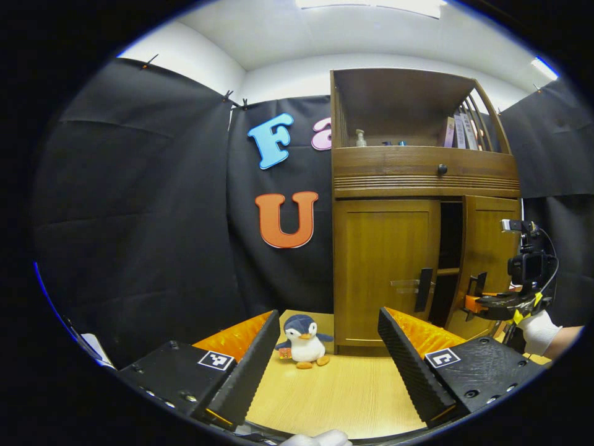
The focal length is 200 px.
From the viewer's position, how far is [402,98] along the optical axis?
538mm

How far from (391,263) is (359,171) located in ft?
0.848

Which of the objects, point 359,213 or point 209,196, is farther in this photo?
point 209,196

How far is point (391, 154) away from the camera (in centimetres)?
39.7

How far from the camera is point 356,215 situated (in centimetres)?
43.6

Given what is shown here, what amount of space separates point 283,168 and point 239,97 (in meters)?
0.739

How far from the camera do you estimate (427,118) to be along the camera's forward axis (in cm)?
59.9

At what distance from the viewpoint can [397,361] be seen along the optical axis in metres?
0.081

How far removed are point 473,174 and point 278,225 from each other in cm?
78.6

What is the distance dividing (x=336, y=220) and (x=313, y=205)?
43.0cm

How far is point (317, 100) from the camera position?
2.843 ft

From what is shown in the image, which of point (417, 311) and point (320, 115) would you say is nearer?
point (417, 311)

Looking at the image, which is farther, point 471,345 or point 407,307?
point 407,307

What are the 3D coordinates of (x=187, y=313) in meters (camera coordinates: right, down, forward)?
(-0.468, 0.402, 0.640)

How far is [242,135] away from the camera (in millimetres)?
926

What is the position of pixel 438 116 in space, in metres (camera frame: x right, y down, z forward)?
(0.571, -0.533, 0.563)

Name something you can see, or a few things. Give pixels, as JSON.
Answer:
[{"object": "wooden table", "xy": [340, 396]}]

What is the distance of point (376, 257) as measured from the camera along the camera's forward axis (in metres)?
0.428
